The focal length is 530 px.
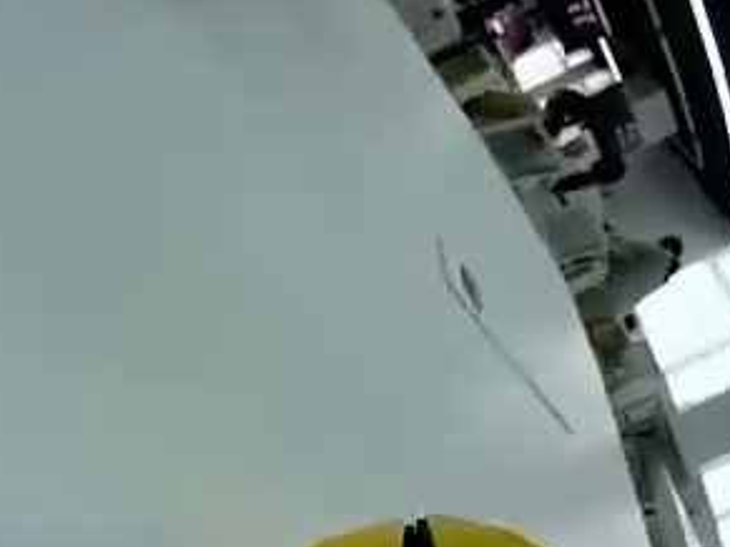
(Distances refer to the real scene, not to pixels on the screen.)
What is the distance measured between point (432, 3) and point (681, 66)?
399.5 centimetres

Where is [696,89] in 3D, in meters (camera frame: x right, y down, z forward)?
(3.651, -2.085, 4.843)

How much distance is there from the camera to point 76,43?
0.536 ft

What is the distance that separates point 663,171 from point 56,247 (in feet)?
24.245

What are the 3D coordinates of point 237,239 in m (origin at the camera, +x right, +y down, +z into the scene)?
(-0.051, -0.013, 0.208)

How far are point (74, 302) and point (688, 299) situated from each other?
6121 millimetres

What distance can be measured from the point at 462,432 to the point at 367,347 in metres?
0.099

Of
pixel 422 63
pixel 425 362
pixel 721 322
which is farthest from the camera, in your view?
pixel 721 322

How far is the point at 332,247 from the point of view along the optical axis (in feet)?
0.906

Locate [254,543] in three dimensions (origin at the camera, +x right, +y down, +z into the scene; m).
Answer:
(-0.035, 0.081, 0.144)

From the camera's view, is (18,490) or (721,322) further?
(721,322)

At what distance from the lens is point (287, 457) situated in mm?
177

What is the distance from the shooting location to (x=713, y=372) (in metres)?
4.452

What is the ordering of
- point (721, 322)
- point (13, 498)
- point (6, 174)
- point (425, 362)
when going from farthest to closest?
point (721, 322), point (425, 362), point (6, 174), point (13, 498)

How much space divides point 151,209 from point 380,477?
0.143 metres

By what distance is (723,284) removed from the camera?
4878 millimetres

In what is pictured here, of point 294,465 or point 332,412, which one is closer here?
point 294,465

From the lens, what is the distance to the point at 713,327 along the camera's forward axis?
470.4 centimetres

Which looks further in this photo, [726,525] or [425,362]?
[726,525]

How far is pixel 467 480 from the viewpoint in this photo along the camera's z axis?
289mm

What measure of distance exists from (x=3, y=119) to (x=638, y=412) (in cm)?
542.2

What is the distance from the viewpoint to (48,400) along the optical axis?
0.364 ft

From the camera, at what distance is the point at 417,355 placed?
0.308 meters
